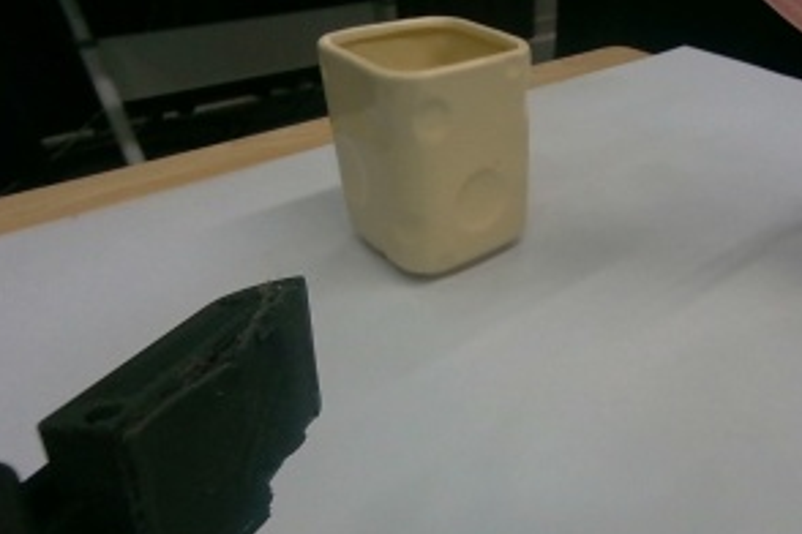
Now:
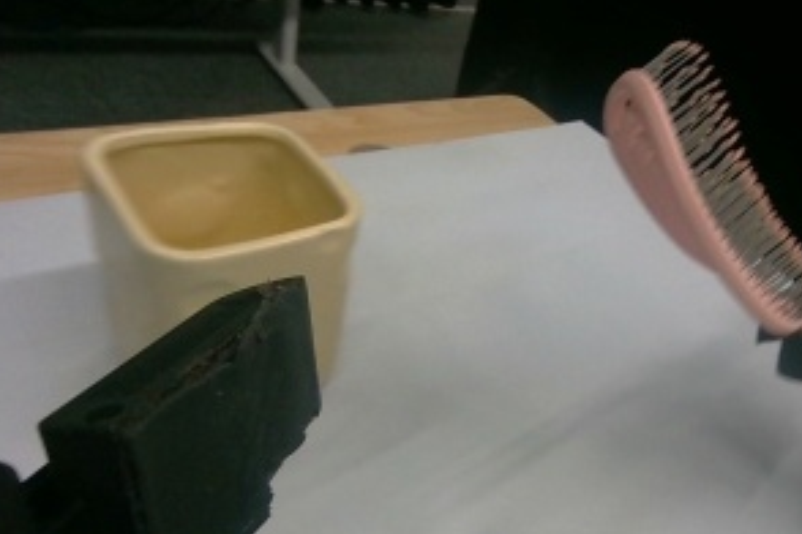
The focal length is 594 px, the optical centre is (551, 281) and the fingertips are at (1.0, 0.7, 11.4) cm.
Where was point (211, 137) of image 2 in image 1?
[403, 31]
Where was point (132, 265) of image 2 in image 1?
[372, 122]
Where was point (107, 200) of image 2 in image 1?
[350, 59]
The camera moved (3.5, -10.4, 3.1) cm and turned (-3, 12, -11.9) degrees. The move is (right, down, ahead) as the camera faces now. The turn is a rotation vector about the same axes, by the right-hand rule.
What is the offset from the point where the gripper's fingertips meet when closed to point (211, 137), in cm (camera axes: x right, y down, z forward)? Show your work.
In image 1: (403, 31)
Lens distortion: small
With the camera's turn undone = (403, 31) rotated by (3, -12, 11.9) degrees = (322, -67)
Disparity in y = -67 - 137 = -204 px
Pixels from centre = -67 - 281 = -348 px
Depth = (focal length * move down - pixels from centre * move ahead) / disparity = (594 * (-10.4) - (-348) * 3.1) / (-204) = (-6177.6 - (-1078.8)) / (-204) = -5098.8 / (-204) = 25.0 cm
Right of the camera = (x - centre x) * depth / focal length = (211 - 551) * 25.0 / 594 = -14.3 cm
Down from the camera = (y - centre y) * depth / focal length = (137 - 281) * 25.0 / 594 = -6.1 cm
Offset = (right, down, depth) - fingertips = (-14.3, -6.1, 25.0) - (1.0, 0.7, 11.4) = (-15.3, -6.8, 13.6) cm
Is that point where the fingertips would close? no
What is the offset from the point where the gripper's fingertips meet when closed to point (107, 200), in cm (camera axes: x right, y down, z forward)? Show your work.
In image 1: (350, 59)
Lens distortion: small
With the camera's turn undone = (350, 59) rotated by (3, -12, 11.9) degrees = (255, -55)
Disparity in y = -55 - 200 = -255 px
Pixels from centre = -55 - 281 = -336 px
Depth = (focal length * move down - pixels from centre * move ahead) / disparity = (594 * (-10.4) - (-336) * 3.1) / (-255) = (-6177.6 - (-1041.6)) / (-255) = -5136 / (-255) = 20.1 cm
Right of the camera: about -15.2 cm
Down from the camera: about -2.8 cm
Offset = (right, down, depth) - fingertips = (-15.2, -2.8, 20.1) - (1.0, 0.7, 11.4) = (-16.2, -3.5, 8.7) cm
Is that point where the fingertips would close? no
